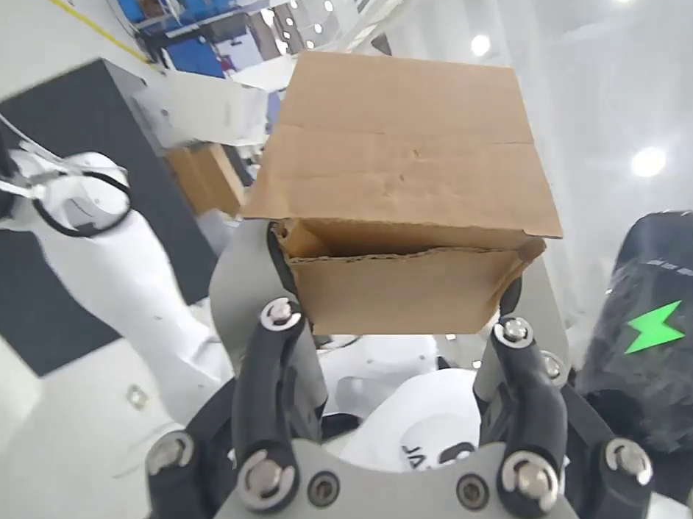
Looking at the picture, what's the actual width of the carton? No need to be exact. The carton: about 0.08 m.
